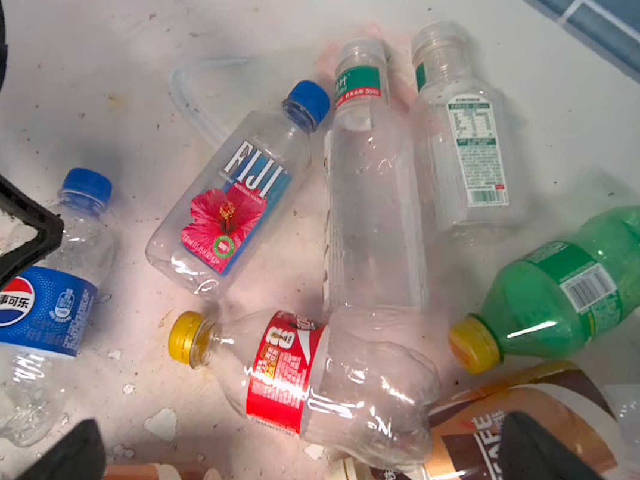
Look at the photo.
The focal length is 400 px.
**Question:** If the robot was trying to centre the green bottle at pixel x=563, y=293, did its aim overshoot to the left?
**Answer:** yes

**Question:** Would the green bottle at pixel x=563, y=293 survive a crop that discards everything to the left of the gripper?
**Answer:** yes

